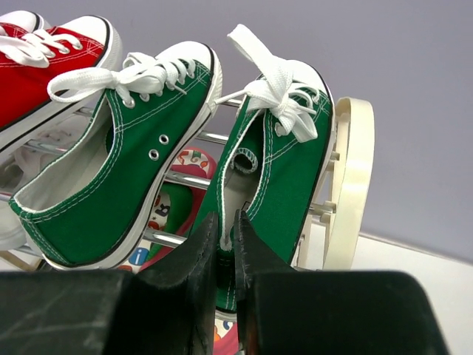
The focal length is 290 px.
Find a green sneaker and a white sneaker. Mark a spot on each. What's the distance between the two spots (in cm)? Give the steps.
Green sneaker: at (84, 210), depth ≈ 16.2 cm
White sneaker: at (28, 162), depth ≈ 35.3 cm
Difference across the image ≈ 17.5 cm
Depth difference = 35.3 − 16.2 = 19.1 cm
Total distance = √(difference across the image² + depth difference²) = √(17.5² + 19.1²) = 25.9 cm
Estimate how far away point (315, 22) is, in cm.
34.0
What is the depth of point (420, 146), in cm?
41.2
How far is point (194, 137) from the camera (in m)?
0.274
